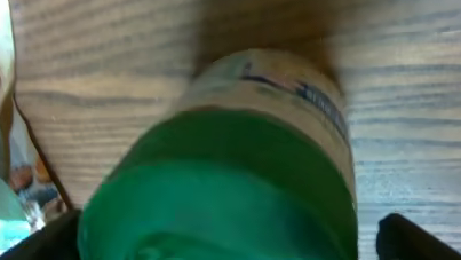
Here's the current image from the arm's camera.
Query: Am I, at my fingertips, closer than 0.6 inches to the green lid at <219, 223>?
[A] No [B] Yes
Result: A
